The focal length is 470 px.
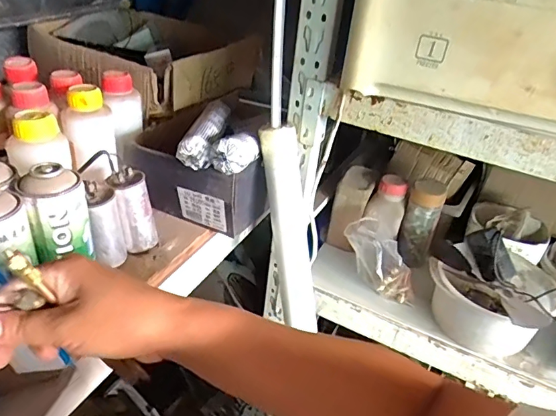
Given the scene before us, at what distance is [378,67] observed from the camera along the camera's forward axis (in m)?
0.555

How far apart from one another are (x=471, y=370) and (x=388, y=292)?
17.1cm

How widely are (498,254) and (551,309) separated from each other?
11.5 centimetres

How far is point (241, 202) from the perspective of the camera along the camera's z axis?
2.187ft

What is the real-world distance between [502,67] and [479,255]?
0.369 m

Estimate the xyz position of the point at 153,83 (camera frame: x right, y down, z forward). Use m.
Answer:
(-0.205, -0.205, 0.767)

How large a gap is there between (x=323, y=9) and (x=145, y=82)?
0.339 meters

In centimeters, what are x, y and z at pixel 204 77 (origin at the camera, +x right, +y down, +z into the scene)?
(-13.1, -23.3, 83.2)

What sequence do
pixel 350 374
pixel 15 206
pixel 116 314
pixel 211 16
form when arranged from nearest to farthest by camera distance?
pixel 116 314 < pixel 350 374 < pixel 15 206 < pixel 211 16

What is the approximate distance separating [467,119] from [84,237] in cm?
46.3

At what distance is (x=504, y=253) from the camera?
0.757m

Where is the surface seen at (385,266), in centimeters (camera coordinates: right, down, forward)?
(18.3, 10.0, 79.4)

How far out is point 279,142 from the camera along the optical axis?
2.128 ft

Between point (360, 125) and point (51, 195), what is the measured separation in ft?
1.271

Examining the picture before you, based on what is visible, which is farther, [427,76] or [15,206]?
[427,76]

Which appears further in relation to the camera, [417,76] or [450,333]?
[450,333]

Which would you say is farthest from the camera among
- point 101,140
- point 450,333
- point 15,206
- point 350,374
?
point 450,333

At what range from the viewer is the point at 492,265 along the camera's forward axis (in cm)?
76.4

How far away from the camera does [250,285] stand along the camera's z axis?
4.342 feet

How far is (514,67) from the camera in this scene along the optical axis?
0.489 m

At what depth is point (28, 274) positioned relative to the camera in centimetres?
29.7

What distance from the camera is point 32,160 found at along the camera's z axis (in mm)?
537

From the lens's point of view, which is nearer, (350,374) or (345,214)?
(350,374)
